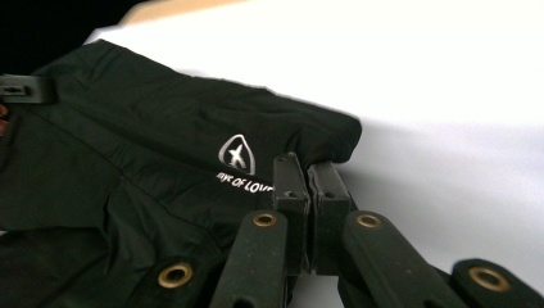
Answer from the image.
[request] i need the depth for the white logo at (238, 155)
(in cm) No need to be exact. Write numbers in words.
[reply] seventeen centimetres
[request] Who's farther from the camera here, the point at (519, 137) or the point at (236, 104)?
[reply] the point at (236, 104)
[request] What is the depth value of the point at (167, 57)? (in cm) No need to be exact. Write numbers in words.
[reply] thirty-seven centimetres
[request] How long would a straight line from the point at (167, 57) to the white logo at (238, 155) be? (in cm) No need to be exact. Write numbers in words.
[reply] twenty-seven centimetres
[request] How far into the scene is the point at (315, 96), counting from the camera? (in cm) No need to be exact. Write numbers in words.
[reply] twenty-one centimetres
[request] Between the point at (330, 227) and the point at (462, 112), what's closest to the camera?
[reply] the point at (330, 227)
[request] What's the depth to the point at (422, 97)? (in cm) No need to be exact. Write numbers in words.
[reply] seventeen centimetres
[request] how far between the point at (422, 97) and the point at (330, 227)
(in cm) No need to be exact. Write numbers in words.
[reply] thirteen centimetres
